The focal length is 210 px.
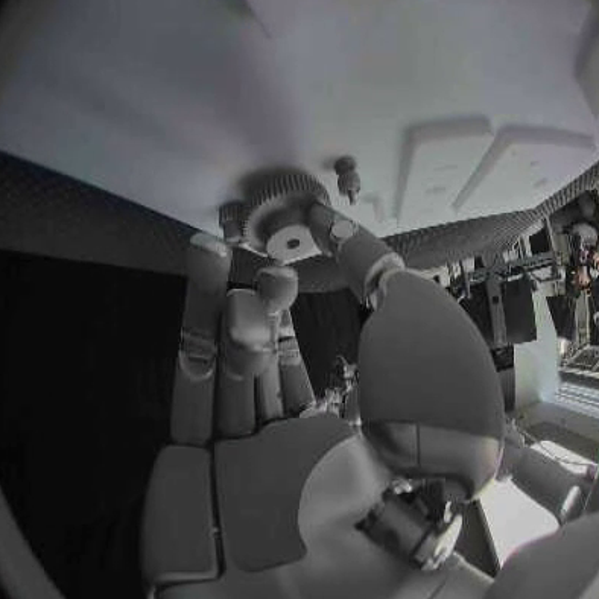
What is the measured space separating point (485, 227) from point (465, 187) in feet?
0.683

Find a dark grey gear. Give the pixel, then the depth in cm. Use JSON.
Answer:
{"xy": [269, 204], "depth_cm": 11.6}

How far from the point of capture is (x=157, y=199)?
10.9 centimetres

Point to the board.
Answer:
(415,69)

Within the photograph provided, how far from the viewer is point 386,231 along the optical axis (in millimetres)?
227

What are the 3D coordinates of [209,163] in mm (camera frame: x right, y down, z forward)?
(-49, -57, 95)

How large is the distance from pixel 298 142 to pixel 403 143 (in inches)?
2.34

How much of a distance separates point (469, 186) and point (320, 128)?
133 millimetres

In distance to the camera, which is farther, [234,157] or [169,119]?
[234,157]

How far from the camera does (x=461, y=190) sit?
0.424 feet

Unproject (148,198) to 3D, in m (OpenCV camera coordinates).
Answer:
(-0.096, -0.050, 0.104)

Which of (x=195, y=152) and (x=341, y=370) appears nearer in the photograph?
(x=195, y=152)

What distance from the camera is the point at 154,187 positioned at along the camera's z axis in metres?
0.099

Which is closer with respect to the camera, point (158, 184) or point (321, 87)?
point (321, 87)

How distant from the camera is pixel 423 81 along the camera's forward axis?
5.6 centimetres

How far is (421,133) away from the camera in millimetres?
81

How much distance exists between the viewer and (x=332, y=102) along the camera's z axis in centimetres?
7.1

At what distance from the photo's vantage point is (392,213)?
18.1cm

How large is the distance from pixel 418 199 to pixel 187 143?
166mm

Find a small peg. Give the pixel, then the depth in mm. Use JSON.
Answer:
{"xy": [347, 174], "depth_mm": 105}
